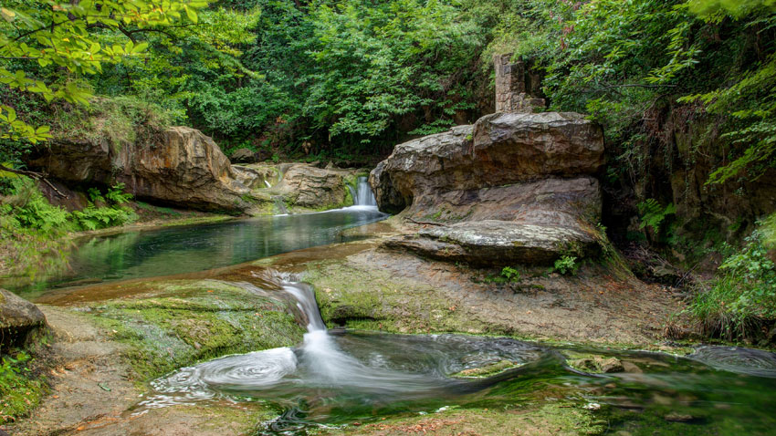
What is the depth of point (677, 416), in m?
3.34
